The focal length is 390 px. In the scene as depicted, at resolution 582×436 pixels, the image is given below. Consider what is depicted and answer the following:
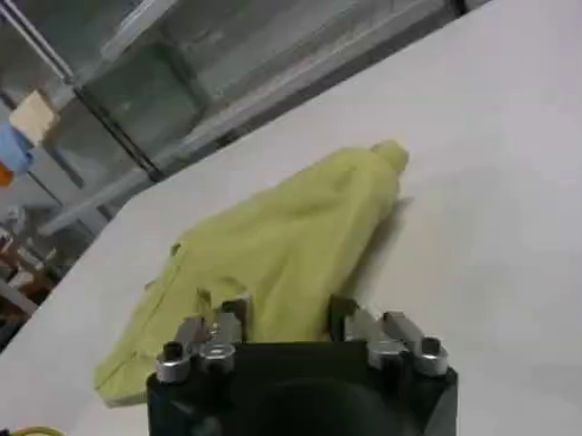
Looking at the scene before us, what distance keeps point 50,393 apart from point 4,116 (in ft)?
6.55

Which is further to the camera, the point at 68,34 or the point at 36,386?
the point at 68,34

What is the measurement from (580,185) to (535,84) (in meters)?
0.13

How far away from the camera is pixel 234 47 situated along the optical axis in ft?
4.69

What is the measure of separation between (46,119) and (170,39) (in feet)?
1.73

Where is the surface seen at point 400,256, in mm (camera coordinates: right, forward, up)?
(70, 254, -25)

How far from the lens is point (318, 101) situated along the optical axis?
1.942 feet

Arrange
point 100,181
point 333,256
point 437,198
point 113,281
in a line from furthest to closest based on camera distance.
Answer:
point 100,181 > point 113,281 > point 437,198 > point 333,256

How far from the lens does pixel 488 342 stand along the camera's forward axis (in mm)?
180

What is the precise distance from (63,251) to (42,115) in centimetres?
109.6

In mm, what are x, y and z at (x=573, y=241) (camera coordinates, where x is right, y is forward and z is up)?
(138, 194, -11)

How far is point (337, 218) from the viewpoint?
24.3 centimetres

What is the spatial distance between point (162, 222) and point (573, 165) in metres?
0.52

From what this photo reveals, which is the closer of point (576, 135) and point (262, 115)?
point (576, 135)

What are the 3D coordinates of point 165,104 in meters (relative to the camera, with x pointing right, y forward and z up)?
(-0.445, 1.382, 0.399)

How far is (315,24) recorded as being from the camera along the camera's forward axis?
131.9cm

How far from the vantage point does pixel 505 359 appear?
0.17m

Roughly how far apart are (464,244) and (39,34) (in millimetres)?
1250

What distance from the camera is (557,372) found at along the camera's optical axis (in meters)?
0.16

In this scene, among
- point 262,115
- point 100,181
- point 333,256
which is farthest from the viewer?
point 100,181

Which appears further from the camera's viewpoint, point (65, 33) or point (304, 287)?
point (65, 33)

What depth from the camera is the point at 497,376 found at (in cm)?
16.7

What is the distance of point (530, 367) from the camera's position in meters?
0.16
